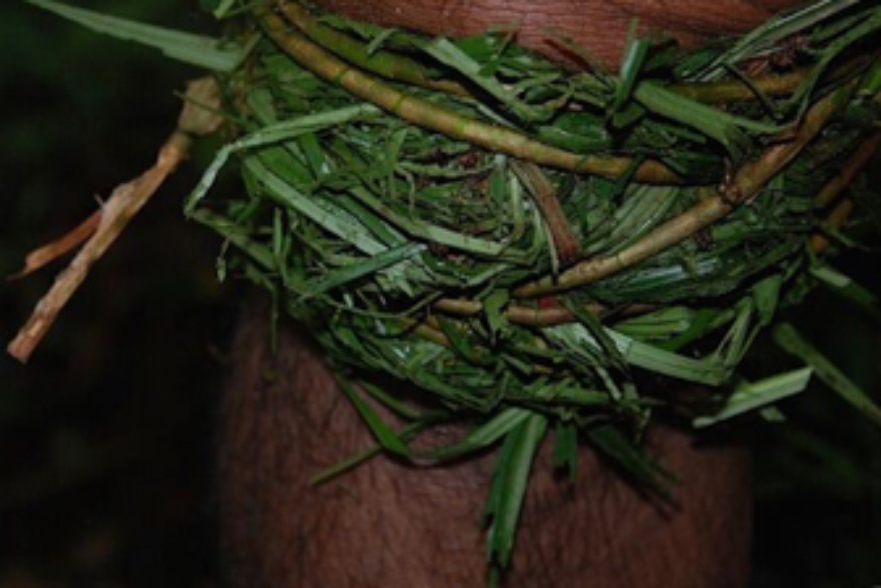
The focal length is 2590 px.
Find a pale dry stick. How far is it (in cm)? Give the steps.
Pixel: (121, 213)
Opposite edges: (11, 355), (216, 90)
Size in the image = √((216 − 11)² + (355 − 90)²) = 335 px
Actual size ≈ 6.7 cm
Distance = focal length × actual size / size in the image = 2590 × 6.7 / 335 = 51.8 cm
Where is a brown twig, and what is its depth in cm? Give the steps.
Pixel: (447, 116)
Opposite edges: (253, 11), (677, 185)
Size in the image = √((677 − 253)² + (185 − 11)²) = 458 px
Actual size ≈ 8.3 cm
Distance = focal length × actual size / size in the image = 2590 × 8.3 / 458 = 46.9 cm
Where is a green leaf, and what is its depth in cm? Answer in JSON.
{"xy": [150, 35], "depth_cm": 52.3}
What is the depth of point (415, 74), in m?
0.467
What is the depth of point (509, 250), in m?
0.463
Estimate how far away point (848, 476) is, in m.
0.682
